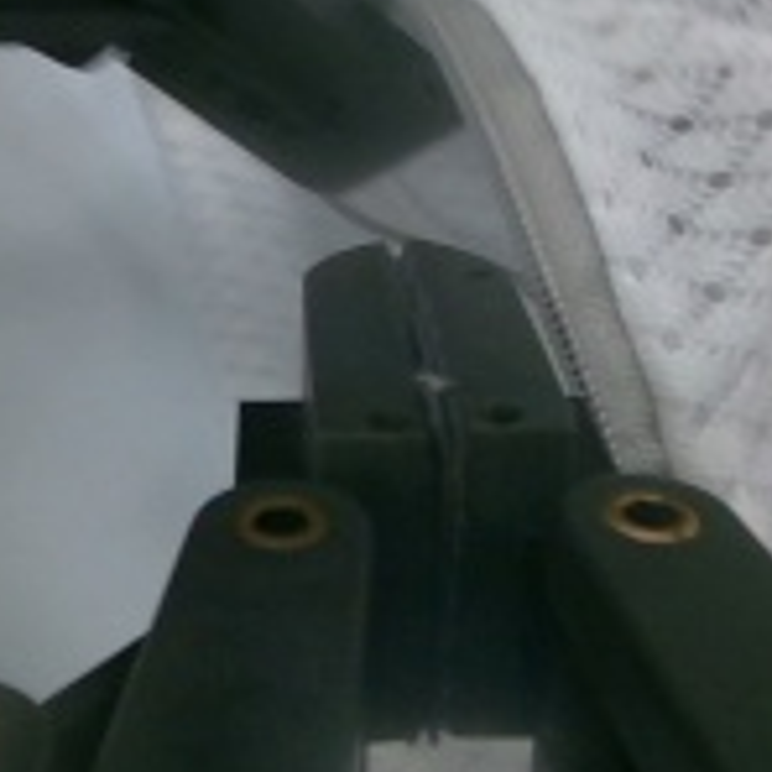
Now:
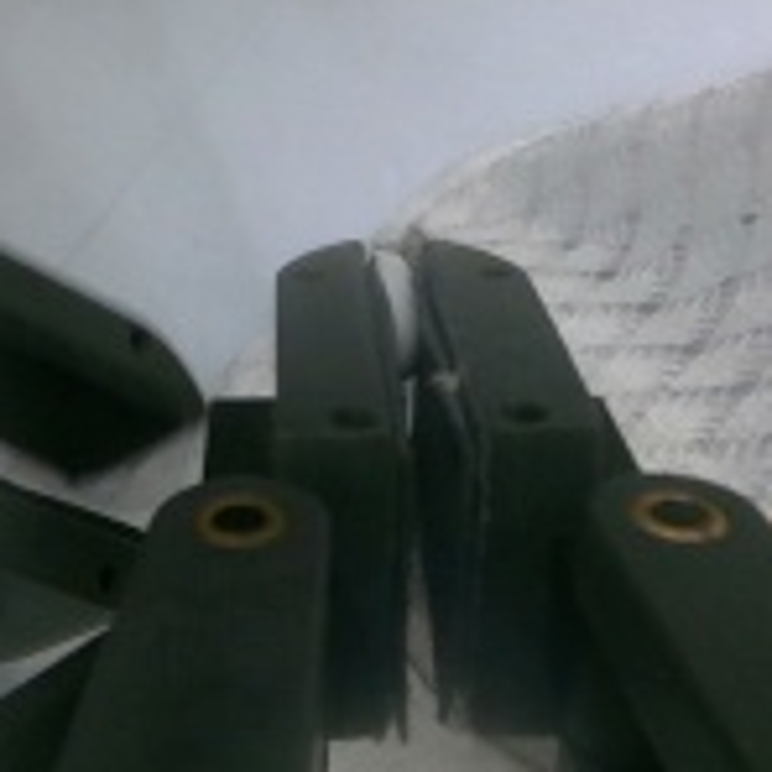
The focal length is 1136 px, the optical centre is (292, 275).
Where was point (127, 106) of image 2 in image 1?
hidden
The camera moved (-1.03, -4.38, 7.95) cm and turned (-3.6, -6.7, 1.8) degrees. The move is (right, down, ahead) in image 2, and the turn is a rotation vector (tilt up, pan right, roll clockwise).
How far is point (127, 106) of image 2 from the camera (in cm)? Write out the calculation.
Same point in image 1: hidden, so can't triangulate
Depth ≈ 16.8 cm
